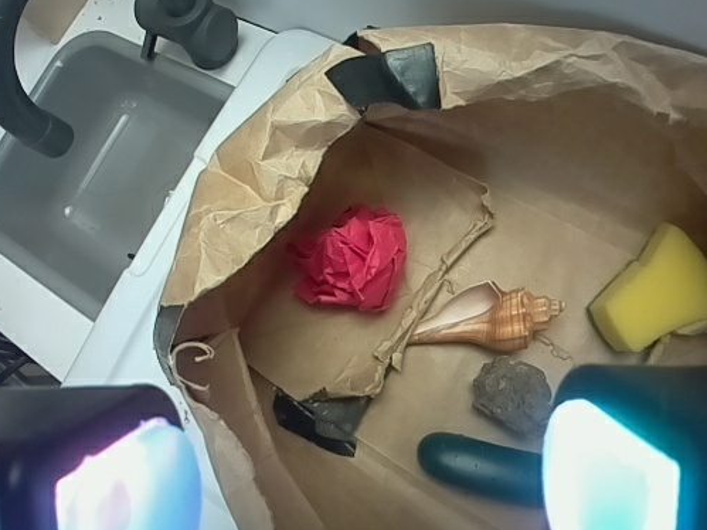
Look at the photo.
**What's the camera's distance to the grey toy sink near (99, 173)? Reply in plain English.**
The z-distance from the camera to the grey toy sink near (99, 173) is 40.0 cm.

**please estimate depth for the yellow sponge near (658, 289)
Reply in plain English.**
Along the camera's viewing axis, the yellow sponge near (658, 289) is 20.7 cm out.

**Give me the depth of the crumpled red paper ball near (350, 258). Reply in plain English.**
The camera is separated from the crumpled red paper ball near (350, 258) by 21.3 cm.

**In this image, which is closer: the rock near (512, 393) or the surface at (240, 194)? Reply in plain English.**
Between the rock near (512, 393) and the surface at (240, 194), the lens is nearest to the surface at (240, 194).

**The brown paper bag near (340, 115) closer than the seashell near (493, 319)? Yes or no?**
Yes.

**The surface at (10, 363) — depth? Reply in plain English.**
Judging by eye, the surface at (10, 363) is 31.5 cm from the camera.

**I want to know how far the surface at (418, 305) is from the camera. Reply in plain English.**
From the lens, the surface at (418, 305) is about 23.9 cm away.

